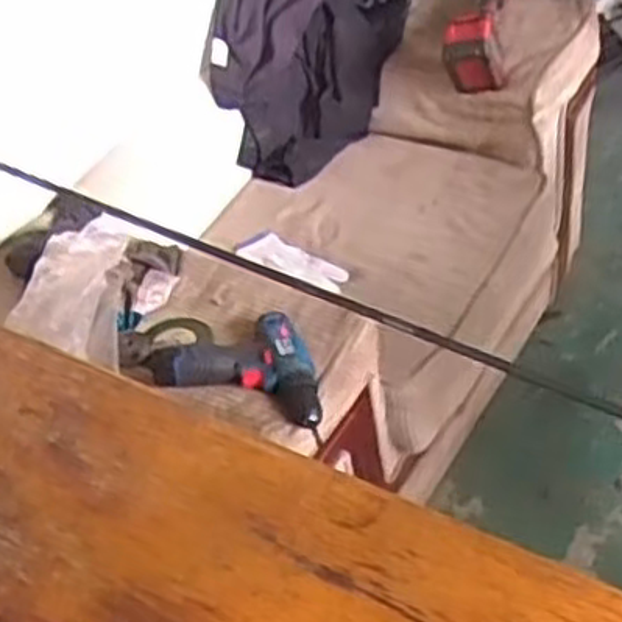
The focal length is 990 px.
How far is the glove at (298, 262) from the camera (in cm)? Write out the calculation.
Endpoints: (245, 241), (348, 281)
Real span ≈ 17.9 cm
Span in pixels = √((348 − 245)² + (281 − 241)²) = 110 px
Depth = focal length × real span / span in pixels = 990 × 17.9 / 110 = 161.1 cm
